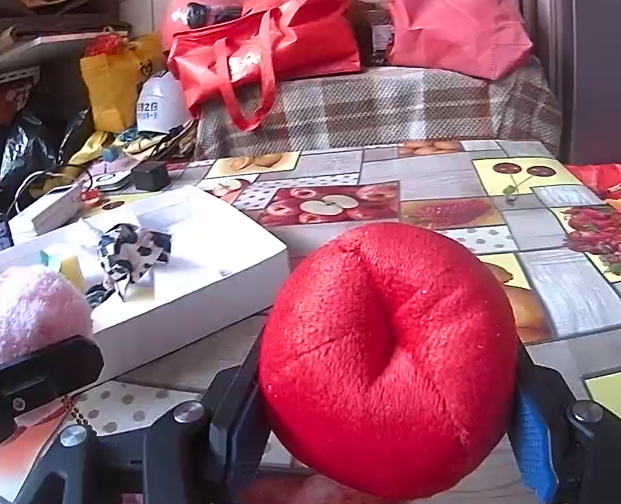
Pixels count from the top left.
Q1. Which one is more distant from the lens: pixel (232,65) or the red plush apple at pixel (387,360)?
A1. Pixel (232,65)

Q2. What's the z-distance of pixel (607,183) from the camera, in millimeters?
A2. 601 millimeters

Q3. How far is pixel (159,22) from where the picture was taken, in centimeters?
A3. 110.4 centimeters

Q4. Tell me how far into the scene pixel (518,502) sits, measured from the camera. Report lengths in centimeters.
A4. 14.3 centimeters

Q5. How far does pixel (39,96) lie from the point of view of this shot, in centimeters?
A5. 106.8 centimeters

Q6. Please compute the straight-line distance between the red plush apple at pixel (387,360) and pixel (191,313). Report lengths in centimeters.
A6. 22.1 centimeters

